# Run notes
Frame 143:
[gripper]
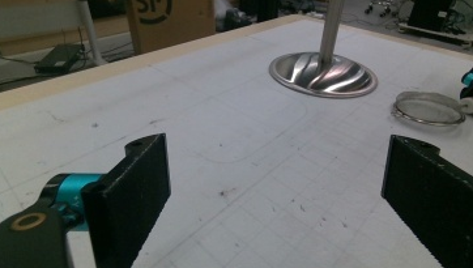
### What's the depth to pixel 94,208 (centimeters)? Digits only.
6.5

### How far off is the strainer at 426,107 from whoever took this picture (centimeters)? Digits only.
32.4

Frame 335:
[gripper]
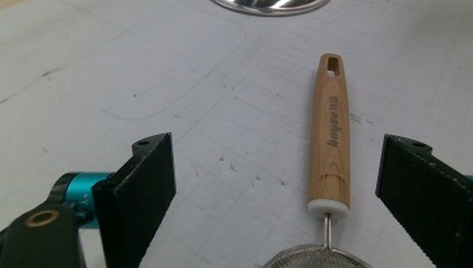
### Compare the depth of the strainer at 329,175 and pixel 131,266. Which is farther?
strainer at 329,175

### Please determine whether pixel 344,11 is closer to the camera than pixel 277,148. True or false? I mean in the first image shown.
False.

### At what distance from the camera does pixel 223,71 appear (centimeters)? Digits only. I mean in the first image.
39.1

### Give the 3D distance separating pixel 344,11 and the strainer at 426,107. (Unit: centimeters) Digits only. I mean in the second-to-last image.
338.7

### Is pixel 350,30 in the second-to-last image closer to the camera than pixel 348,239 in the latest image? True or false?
False.

